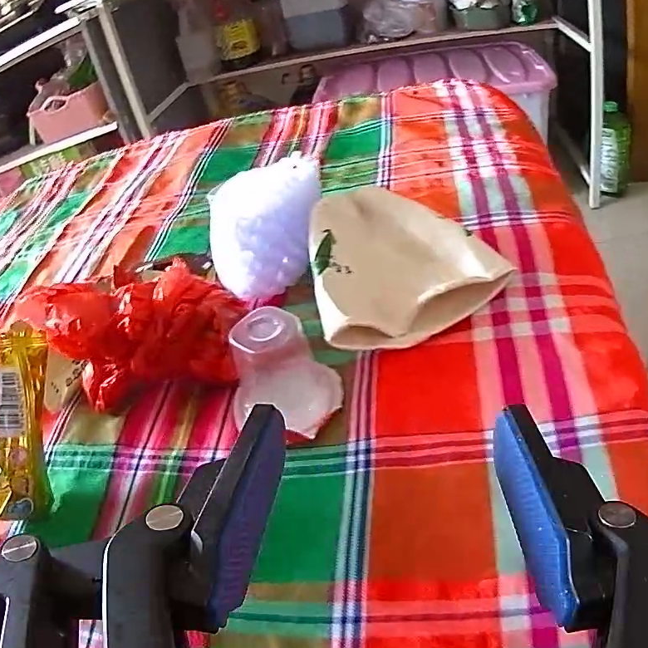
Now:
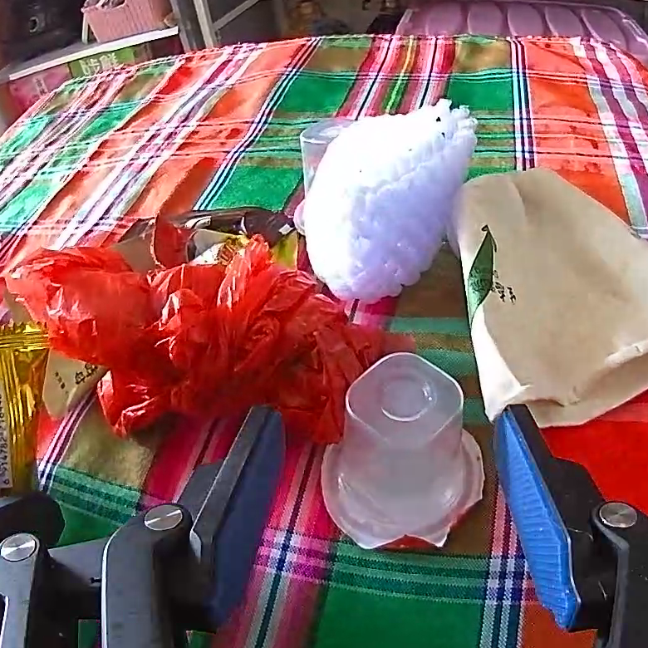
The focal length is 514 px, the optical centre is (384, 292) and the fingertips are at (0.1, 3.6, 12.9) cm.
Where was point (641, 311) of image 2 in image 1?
[449, 267]
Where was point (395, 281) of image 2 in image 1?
[279, 282]
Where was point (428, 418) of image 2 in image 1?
[279, 337]
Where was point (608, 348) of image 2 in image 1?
[419, 293]
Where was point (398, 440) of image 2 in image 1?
[259, 351]
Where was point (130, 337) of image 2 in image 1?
[102, 325]
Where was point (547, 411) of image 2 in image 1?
[377, 340]
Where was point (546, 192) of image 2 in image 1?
[373, 199]
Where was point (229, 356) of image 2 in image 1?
[163, 329]
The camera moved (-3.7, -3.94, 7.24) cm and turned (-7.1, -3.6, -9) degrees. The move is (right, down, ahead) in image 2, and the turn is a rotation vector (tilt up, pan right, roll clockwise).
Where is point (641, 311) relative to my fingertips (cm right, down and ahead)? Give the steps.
In image 1: (449, 267)
Lens distortion: too large to triangulate
Estimated depth ≈ 14.8 cm
Right of the camera ≈ 8.1 cm
Down from the camera ≈ 0.6 cm
From the fingertips = (right, down, depth) - fingertips = (8.1, 0.6, 14.8) - (0.1, 3.6, 12.9) = (8.0, -3.0, 1.9) cm
Between the fingers? no
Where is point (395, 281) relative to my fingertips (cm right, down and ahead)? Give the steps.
In image 1: (279, 282)
Lens distortion: small
Corrected for the turn = (279, 282) rotated by (7.1, 3.6, 9) degrees = (319, 205)
Disparity in x = 319 - 395 = -76 px
Pixels from centre = 319 - 384 = -65 px
Depth = (focal length × move right - pixels from centre × move ahead) / disparity = (514 × (-3.7) - (-65) × 7.24) / (-76) = (-1901.8 - (-470.6)) / (-76) = -1431.2 / (-76) = 18.8 cm
Right of the camera = (x - centre x) × depth / focal length = (395 - 384) × 18.8 / 514 = 0.4 cm
Down from the camera = (y - centre y) × depth / focal length = (281 - 292) × 18.8 / 514 = -0.4 cm
From the fingertips = (right, down, depth) - fingertips = (0.4, -0.4, 18.8) - (0.1, 3.6, 12.9) = (0.3, -4.0, 5.9) cm
Between the fingers? no
